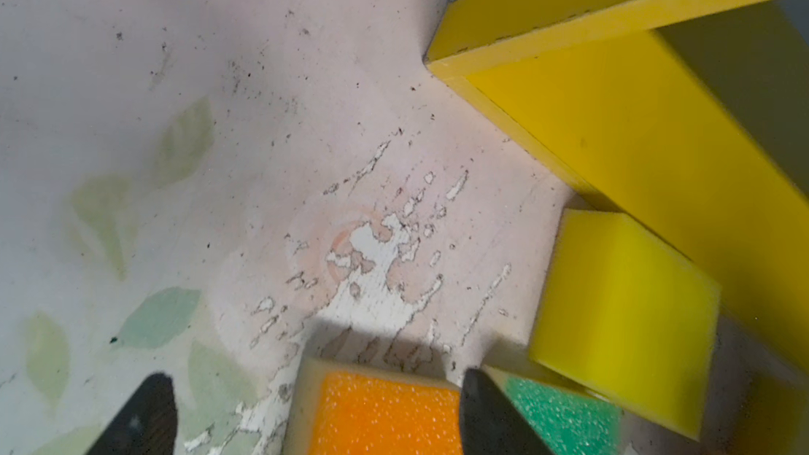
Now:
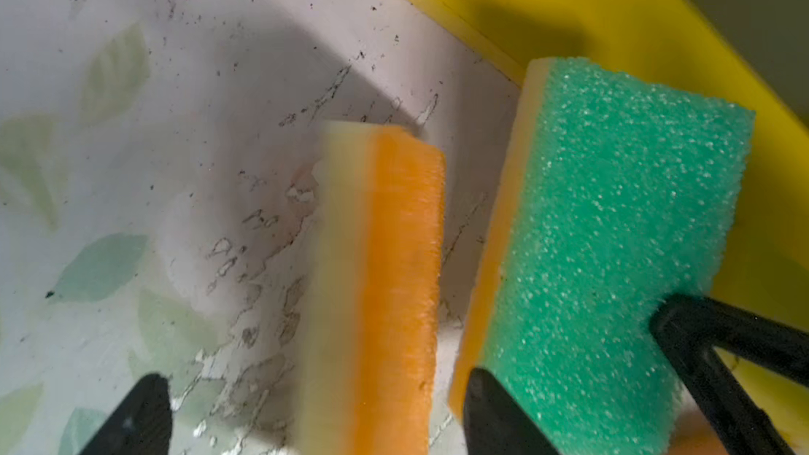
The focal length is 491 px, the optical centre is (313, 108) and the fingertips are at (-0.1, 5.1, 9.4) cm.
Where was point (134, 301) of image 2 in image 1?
[186, 351]
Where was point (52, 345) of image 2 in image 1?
[112, 388]
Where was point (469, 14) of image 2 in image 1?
[502, 100]
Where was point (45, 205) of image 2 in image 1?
[116, 257]
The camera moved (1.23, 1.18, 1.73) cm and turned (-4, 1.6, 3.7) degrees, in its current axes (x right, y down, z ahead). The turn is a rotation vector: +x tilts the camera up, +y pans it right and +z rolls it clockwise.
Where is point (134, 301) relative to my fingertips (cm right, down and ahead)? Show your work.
Same point in image 1: (186, 351)
Lens distortion: small
Without the rotation = (186, 351) rotated by (4, -1.6, -3.7) degrees = (190, 319)
Shift in x = 190 − 134 = 56 px
Pixels from centre = 190 − 313 = -123 px
Depth = (focal length × move right − pixels from centre × move ahead) ÷ shift = (491 × 1.23 − (-123) × 1.73) ÷ 56 = (603.93 − (-212.79)) ÷ 56 = 816.72 ÷ 56 = 14.6 cm
Right of the camera ≈ -5.3 cm
Down from the camera ≈ 5.3 cm
From the fingertips = (right, down, depth) − fingertips = (-5.3, 5.3, 14.6) − (-0.1, 5.1, 9.4) = (-5.2, 0.2, 5.2) cm
Between the fingers? no
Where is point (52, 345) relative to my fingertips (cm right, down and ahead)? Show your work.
Same point in image 1: (112, 388)
Lens distortion: small
Without the rotation = (112, 388) rotated by (4, -1.6, -3.7) degrees = (121, 359)
Shift in x = 121 − 52 = 69 px
Pixels from centre = 121 − 313 = -192 px
Depth = (focal length × move right − pixels from centre × move ahead) ÷ shift = (491 × 1.23 − (-192) × 1.73) ÷ 69 = (603.93 − (-332.16)) ÷ 69 = 936.09 ÷ 69 = 13.6 cm
Right of the camera ≈ -7.2 cm
Down from the camera ≈ 6.0 cm
From the fingertips = (right, down, depth) − fingertips = (-7.2, 6.0, 13.6) − (-0.1, 5.1, 9.4) = (-7.1, 0.9, 4.2) cm
Between the fingers? no
